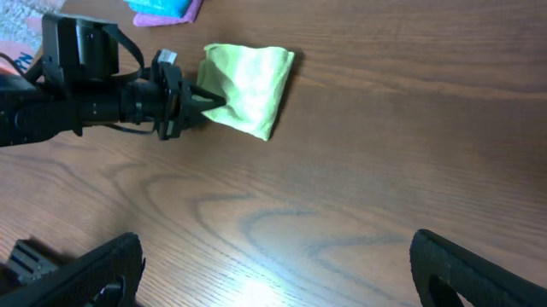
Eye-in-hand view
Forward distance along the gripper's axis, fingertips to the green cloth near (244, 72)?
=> 14.2 in
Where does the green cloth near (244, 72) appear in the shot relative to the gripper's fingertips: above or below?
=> Above
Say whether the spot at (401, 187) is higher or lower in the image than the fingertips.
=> Higher
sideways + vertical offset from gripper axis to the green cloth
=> Left by 1.7 in, up by 0.3 in
